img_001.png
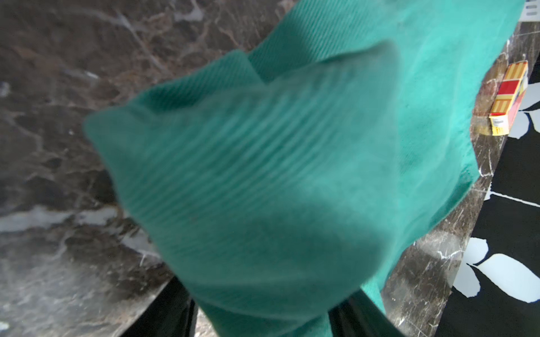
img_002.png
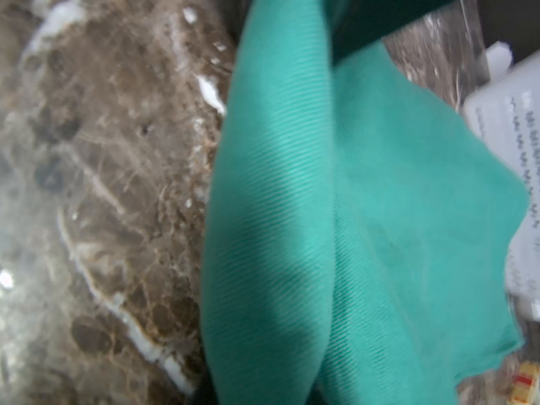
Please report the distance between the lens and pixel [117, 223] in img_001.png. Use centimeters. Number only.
8.0

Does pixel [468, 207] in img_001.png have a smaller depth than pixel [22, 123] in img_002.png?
No.

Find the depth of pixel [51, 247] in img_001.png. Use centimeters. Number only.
7.1

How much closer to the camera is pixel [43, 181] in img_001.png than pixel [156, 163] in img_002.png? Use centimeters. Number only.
2.9

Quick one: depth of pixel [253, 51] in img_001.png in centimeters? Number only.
9.5

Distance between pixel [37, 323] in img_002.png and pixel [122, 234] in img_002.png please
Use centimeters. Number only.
3.6

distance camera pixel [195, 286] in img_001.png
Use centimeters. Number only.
7.6

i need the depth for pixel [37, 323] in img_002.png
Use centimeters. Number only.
6.9

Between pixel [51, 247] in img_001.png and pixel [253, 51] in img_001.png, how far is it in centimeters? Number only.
11.3

